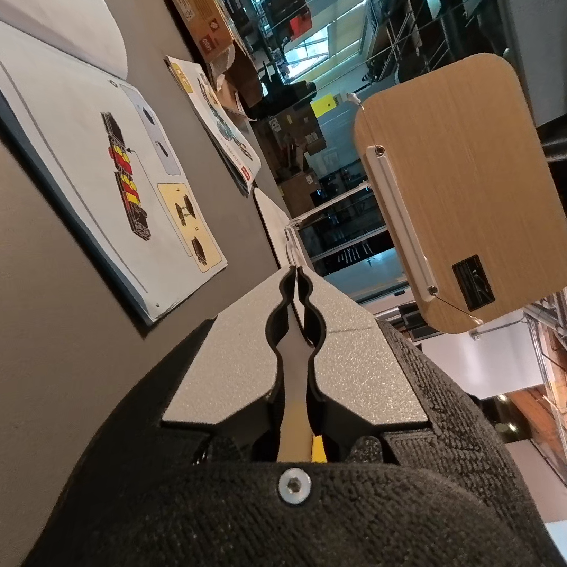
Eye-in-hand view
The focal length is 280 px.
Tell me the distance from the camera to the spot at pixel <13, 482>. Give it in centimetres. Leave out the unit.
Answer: 7.2
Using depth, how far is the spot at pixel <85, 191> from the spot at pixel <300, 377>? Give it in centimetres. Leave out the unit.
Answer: 22.8
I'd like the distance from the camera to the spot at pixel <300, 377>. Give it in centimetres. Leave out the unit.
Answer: 27.7
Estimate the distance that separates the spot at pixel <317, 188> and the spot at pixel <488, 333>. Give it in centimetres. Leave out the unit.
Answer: 375.8
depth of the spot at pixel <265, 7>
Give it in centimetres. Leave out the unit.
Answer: 401.0
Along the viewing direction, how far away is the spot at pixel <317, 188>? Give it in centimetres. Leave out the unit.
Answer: 392.2
